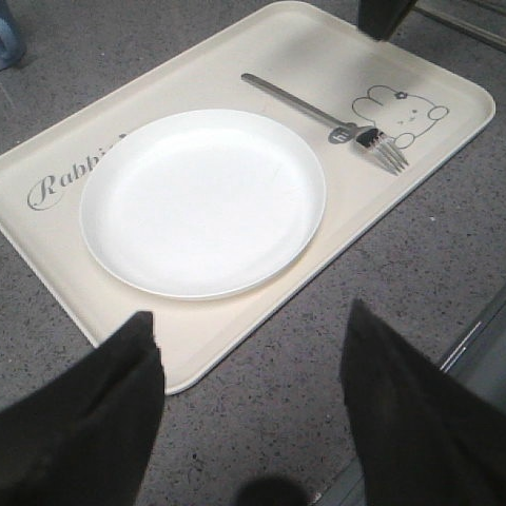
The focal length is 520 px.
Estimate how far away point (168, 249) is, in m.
0.38
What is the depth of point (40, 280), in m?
0.37
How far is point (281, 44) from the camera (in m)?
0.52
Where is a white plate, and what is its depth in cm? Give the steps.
Position in the image: (203, 202)
Edge pixels: (80, 204), (324, 204)
Span in pixels = 324 - 80 = 244 px
Real span ≈ 18.2 cm
Distance from the camera = focal length · real span / span in pixels = 520 · 18.2 / 244 = 38.8 cm
